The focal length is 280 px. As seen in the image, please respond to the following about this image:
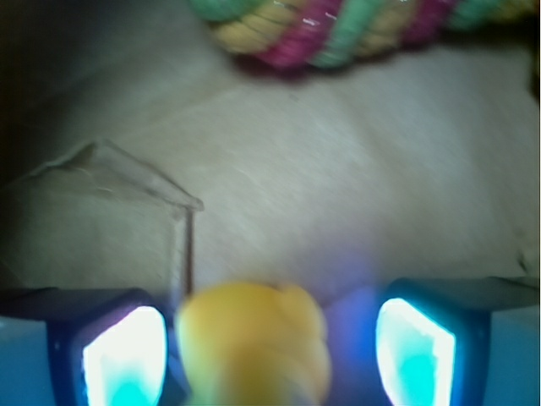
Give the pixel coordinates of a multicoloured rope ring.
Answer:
(339, 30)

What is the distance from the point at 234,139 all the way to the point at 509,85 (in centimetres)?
8.8

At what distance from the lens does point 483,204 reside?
79 mm

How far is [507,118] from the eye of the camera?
0.256 ft

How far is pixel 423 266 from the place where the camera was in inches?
3.17

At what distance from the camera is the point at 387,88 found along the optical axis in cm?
8.3

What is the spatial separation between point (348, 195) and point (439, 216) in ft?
0.090

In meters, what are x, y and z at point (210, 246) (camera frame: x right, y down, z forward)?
(-0.015, 0.012, 0.087)

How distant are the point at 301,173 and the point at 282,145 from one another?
1.1 cm

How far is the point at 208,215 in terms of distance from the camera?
0.286 feet

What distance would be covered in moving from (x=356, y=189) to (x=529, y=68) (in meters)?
0.070

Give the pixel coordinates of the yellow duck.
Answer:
(254,343)

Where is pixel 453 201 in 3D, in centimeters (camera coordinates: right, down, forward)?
(5.8, -0.2, 8.0)

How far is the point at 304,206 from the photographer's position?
0.085 m

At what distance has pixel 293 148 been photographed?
0.086m

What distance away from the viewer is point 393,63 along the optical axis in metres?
0.083
